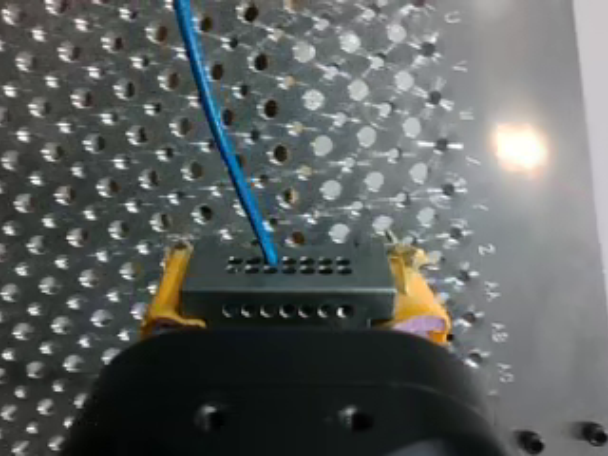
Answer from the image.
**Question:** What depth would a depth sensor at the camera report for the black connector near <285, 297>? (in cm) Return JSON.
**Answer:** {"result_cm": 10.9}

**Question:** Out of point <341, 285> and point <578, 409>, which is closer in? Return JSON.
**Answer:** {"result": "point <341, 285>"}

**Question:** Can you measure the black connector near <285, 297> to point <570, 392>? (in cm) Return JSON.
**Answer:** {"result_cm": 23.1}

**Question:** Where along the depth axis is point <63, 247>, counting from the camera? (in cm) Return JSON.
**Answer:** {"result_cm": 27.2}

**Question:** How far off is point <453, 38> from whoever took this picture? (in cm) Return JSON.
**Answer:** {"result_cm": 25.6}

